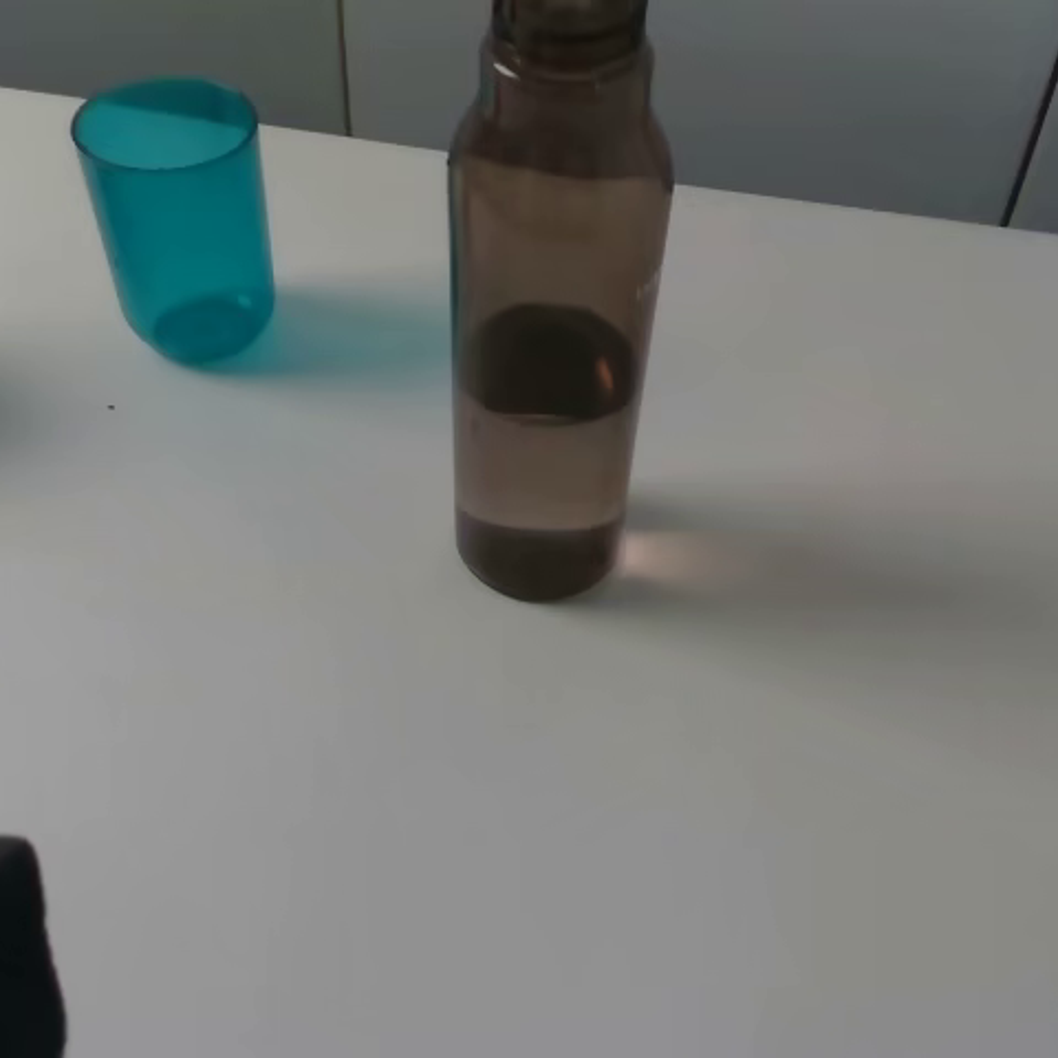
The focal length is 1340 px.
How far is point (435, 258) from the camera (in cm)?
62.5
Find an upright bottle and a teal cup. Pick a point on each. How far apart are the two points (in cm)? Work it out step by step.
Upright bottle: pixel (563, 331), depth ≈ 39.8 cm
Teal cup: pixel (179, 221), depth ≈ 52.2 cm
Difference in the image plane ≈ 15.7 cm
Depth difference = 52.2 − 39.8 = 12.4 cm
Straight-line distance = √(difference in the image plane² + depth difference²) = √(15.7² + 12.4²) = 20.0 cm
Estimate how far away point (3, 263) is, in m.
0.604
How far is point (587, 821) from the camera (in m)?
0.430
